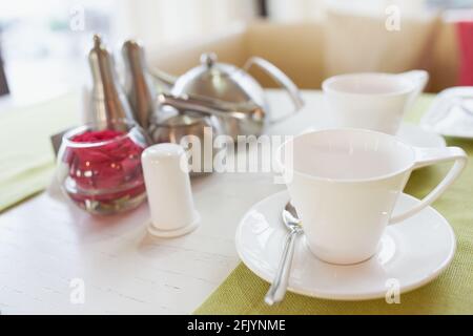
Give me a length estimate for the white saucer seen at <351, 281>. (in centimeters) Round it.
16
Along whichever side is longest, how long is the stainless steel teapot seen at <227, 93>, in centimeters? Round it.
16
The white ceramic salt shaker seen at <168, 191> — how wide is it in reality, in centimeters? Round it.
4
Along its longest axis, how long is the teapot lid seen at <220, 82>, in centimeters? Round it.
9
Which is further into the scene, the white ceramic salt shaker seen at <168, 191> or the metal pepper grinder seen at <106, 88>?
metal pepper grinder
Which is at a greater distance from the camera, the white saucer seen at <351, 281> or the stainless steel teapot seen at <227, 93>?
stainless steel teapot
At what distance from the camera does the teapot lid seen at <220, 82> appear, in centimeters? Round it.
80
